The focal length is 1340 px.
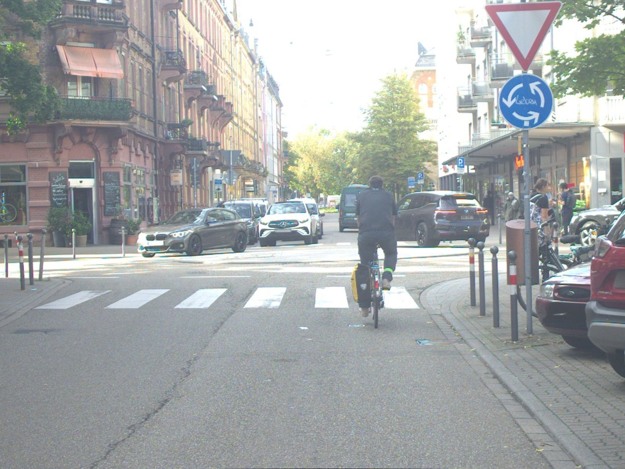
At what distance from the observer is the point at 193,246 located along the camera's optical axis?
38379mm

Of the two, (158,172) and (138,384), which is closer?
(138,384)

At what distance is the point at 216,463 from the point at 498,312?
400 inches

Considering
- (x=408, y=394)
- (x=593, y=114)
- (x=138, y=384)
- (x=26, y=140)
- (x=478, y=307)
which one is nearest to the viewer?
(x=408, y=394)

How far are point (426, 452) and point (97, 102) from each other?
136 feet

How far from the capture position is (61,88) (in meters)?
43.7

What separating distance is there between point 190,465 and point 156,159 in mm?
50248

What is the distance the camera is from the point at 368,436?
28.8ft

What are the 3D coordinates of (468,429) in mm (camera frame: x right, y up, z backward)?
(1070, -1321, -9146)

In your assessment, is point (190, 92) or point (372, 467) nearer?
point (372, 467)

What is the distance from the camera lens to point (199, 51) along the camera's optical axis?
74445mm

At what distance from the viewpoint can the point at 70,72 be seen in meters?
48.4

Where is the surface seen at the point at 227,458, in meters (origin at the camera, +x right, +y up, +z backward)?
(-0.52, -1.35, -8.13)

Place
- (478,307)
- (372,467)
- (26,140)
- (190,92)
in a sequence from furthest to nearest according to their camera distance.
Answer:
(190,92) → (26,140) → (478,307) → (372,467)

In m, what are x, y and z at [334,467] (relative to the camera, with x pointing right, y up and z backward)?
(0.13, -1.34, -7.76)

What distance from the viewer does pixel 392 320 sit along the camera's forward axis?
17.2 metres

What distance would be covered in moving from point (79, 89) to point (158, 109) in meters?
9.56

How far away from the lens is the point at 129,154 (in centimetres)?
5003

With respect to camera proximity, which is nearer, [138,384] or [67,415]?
[67,415]

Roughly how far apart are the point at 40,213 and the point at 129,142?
4.38 meters

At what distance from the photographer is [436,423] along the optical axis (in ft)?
30.6

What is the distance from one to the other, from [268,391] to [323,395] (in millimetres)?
532

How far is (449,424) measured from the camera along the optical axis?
9277 millimetres
